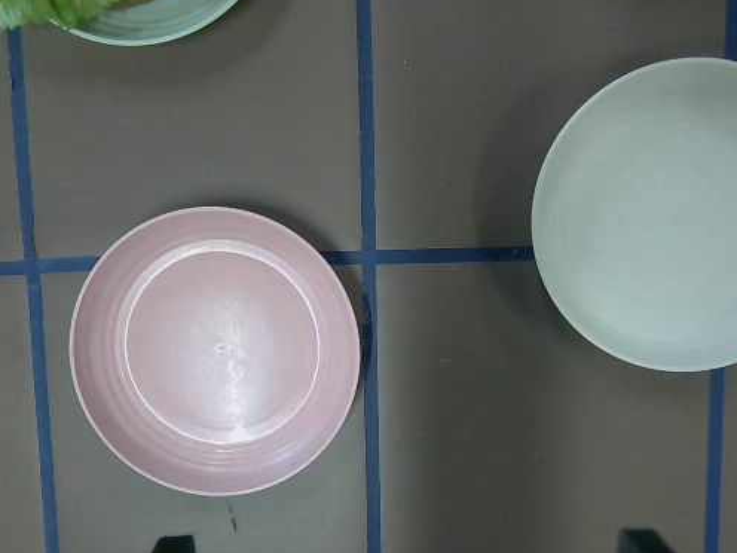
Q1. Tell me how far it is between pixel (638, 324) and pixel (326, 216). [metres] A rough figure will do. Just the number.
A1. 0.23

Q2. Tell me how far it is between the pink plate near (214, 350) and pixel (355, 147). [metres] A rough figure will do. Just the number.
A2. 0.18

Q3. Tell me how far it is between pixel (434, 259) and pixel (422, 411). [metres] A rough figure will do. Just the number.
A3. 0.11

